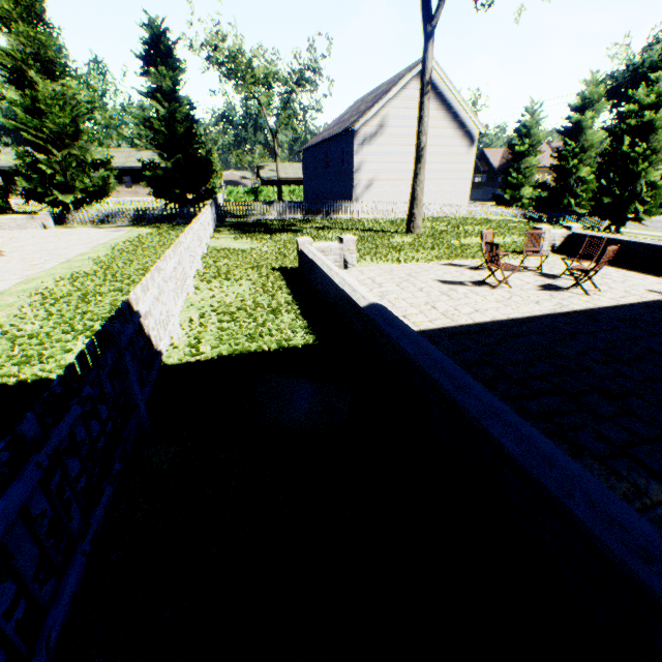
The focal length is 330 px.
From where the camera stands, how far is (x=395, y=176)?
25.5 meters

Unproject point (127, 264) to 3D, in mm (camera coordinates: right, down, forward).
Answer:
(-7038, -2310, 11461)

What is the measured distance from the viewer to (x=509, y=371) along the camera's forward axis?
4.79 metres

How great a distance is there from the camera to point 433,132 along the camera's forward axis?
24984 mm

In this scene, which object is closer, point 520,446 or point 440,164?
point 520,446

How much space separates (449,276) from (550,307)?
9.58 ft

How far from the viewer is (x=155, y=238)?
1667cm

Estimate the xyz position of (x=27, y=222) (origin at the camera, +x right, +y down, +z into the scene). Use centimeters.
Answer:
(-1820, -648, 1984)

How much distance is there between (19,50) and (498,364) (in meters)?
30.5

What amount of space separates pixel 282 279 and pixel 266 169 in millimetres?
49933

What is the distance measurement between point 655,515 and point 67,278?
1305cm

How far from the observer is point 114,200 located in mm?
40594

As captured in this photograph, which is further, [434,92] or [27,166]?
[434,92]

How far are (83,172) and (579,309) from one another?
1116 inches

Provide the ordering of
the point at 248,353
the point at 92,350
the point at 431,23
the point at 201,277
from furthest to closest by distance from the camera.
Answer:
the point at 431,23, the point at 201,277, the point at 248,353, the point at 92,350

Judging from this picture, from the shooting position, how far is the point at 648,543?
1.69 meters

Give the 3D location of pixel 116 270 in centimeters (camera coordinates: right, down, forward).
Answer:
(-685, -193, 1056)

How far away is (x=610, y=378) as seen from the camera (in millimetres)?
4617

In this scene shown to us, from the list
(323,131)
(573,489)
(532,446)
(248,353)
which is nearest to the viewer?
(573,489)

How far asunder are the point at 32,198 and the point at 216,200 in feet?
37.7

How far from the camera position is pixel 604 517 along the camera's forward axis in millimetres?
1843

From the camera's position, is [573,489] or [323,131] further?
[323,131]

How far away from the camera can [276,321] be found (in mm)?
6535
